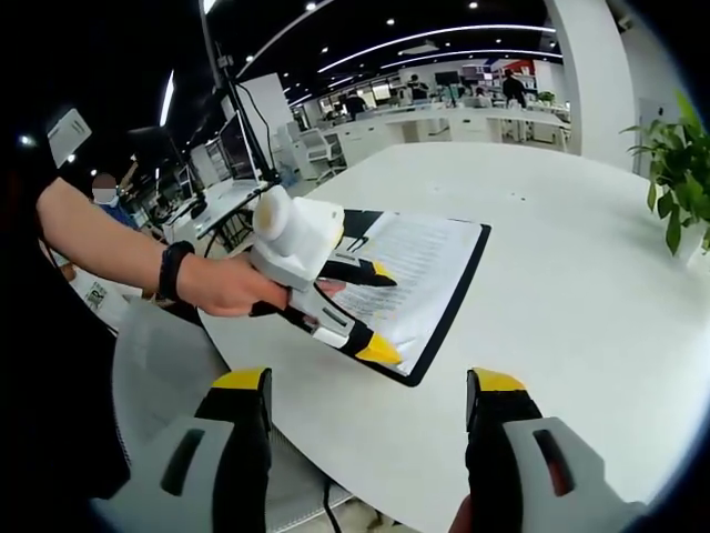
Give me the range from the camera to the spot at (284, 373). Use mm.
About 276 mm.

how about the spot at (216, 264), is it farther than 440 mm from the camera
no

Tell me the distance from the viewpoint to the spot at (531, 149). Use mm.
I'd estimate 687 mm.

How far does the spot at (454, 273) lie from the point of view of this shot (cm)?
The spot at (454, 273) sits about 31.7 cm away.

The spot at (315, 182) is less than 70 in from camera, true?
no

